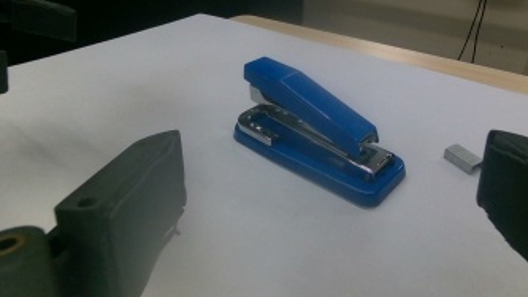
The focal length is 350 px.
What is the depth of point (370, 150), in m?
0.232
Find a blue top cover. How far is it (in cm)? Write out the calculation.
Location: (286, 88)
Endpoints: (300, 117), (321, 87)
Apparent span = sqrt((321 - 300)^2 + (117 - 87)^2) = 37 px
Physical span: about 2.6 cm
Depth = focal length * physical span / apparent span = 350 * 2.6 / 37 = 24.6 cm
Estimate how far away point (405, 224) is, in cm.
20.2
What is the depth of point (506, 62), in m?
1.315
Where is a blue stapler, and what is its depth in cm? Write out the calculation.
Location: (300, 127)
Endpoints: (252, 98), (402, 178)
Apparent span = sqrt((402 - 252)^2 + (178 - 98)^2) = 170 px
Physical span: about 12.9 cm
Depth = focal length * physical span / apparent span = 350 * 12.9 / 170 = 26.6 cm
